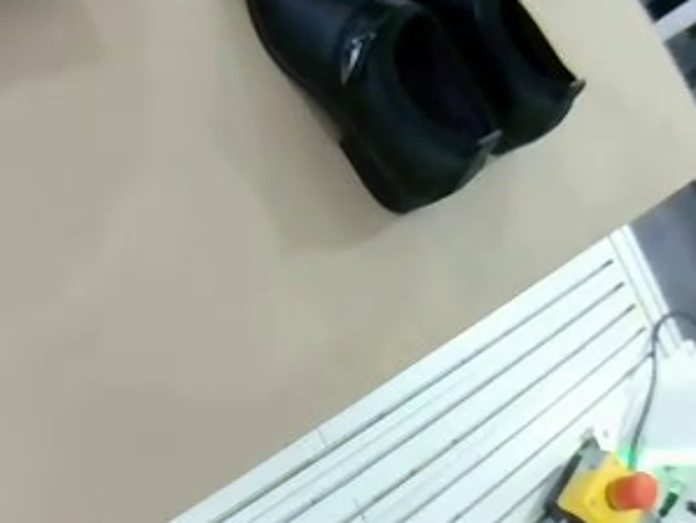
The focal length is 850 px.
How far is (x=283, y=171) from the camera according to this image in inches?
23.88

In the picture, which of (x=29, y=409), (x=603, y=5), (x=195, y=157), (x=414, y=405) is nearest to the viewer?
(x=29, y=409)

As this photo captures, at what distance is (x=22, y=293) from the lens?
47.6 cm

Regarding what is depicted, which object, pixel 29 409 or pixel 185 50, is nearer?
pixel 29 409

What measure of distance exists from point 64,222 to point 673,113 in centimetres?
72.1

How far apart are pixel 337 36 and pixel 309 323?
204mm

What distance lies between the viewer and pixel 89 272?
50.4cm

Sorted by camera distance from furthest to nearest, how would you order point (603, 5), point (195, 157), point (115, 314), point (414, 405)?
point (603, 5)
point (414, 405)
point (195, 157)
point (115, 314)

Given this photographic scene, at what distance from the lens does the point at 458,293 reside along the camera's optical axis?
0.66m

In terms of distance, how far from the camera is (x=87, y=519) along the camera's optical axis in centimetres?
45.5

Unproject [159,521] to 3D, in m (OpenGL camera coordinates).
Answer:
(-0.110, -0.154, -0.478)

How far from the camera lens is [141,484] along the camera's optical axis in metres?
0.48

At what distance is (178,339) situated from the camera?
1.711ft

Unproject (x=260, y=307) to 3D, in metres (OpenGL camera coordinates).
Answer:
(-0.058, -0.030, -0.562)

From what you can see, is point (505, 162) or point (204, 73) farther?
point (505, 162)

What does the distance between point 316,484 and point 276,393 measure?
0.18m

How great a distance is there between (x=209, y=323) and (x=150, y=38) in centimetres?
21.1

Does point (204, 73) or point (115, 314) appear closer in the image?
point (115, 314)

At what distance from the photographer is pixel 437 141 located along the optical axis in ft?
1.95

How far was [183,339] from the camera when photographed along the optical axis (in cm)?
52.4

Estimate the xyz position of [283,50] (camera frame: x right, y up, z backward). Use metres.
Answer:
(-0.044, 0.157, -0.619)

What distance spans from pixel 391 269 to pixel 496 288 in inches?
4.18

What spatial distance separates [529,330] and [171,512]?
1.677 feet
